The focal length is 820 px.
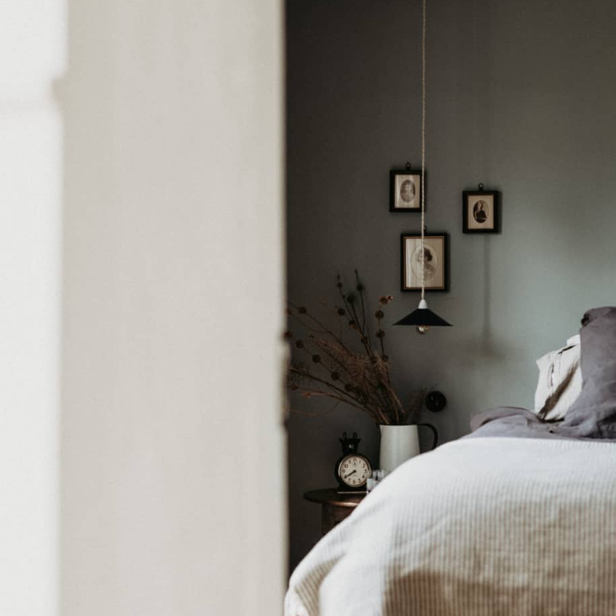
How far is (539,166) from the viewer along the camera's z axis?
3.56m

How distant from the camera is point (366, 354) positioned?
362 centimetres

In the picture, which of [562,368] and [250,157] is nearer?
[250,157]

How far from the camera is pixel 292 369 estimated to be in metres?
3.65

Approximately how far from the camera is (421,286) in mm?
3590

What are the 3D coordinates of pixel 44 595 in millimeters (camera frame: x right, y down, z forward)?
(-86, 94, 270)

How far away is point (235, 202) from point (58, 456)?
329 millimetres

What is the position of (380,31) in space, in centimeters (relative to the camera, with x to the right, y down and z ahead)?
(33, -125, 370)

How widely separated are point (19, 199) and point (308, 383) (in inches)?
135

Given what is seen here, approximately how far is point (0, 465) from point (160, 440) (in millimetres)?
145

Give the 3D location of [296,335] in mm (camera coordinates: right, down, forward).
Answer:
(-53, 122, 3693)

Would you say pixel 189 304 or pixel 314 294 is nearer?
pixel 189 304

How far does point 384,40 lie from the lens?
12.1ft

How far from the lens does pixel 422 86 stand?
12.0ft

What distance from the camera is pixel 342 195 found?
3695 millimetres

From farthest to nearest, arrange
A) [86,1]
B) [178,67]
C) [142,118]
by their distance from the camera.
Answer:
[178,67] → [142,118] → [86,1]

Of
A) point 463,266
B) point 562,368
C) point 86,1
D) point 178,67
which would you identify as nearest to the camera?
point 86,1

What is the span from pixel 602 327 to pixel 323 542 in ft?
4.82

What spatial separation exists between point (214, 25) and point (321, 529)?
312cm

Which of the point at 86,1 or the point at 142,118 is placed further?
the point at 142,118

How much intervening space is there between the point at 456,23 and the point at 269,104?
288 cm

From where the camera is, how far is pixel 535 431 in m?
2.45

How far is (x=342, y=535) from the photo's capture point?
1.80 metres
